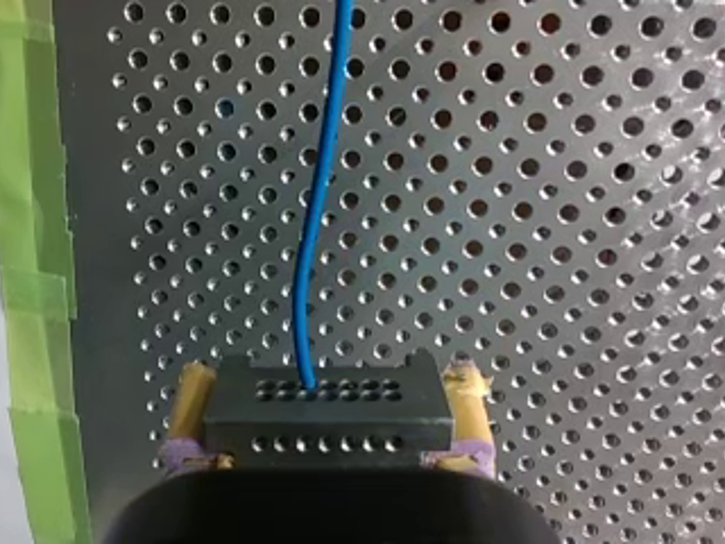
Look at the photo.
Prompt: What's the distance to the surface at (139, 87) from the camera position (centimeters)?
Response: around 30 centimeters

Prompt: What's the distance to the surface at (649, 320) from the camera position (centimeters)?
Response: around 33 centimeters

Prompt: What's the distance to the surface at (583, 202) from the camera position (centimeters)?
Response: around 31 centimeters

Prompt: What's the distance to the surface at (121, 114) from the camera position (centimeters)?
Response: around 31 centimeters

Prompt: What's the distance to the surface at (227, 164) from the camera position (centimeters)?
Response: around 32 centimeters

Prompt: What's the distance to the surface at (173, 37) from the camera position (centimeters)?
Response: around 29 centimeters

